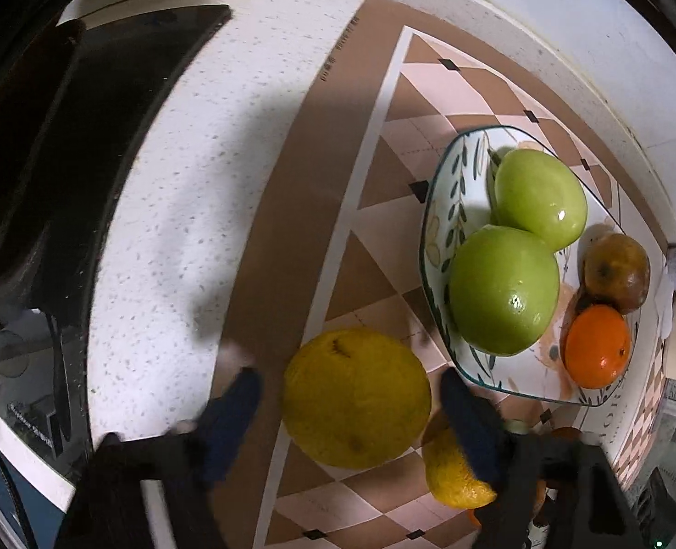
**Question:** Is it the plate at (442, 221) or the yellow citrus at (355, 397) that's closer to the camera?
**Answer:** yellow citrus

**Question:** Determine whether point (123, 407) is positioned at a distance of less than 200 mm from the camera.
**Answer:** Yes.

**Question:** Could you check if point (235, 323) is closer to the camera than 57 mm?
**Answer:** No.

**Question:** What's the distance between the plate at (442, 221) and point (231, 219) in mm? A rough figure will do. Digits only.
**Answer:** 106

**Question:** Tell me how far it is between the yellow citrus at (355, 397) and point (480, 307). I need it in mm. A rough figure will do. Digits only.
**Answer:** 61

